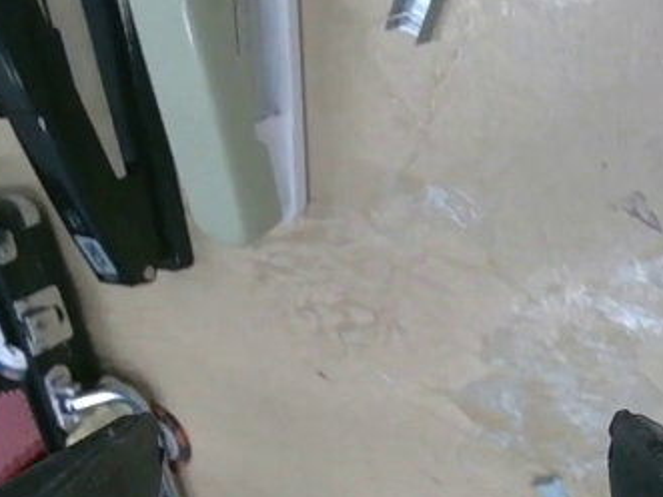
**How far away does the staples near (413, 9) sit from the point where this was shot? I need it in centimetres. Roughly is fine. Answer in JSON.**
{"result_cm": 28}

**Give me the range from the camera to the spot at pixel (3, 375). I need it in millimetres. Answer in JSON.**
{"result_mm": 471}

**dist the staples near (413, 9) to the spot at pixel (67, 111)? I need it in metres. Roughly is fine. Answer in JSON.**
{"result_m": 0.14}

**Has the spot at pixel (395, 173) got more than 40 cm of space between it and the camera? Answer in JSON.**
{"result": false}

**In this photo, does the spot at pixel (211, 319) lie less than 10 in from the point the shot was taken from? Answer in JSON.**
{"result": false}

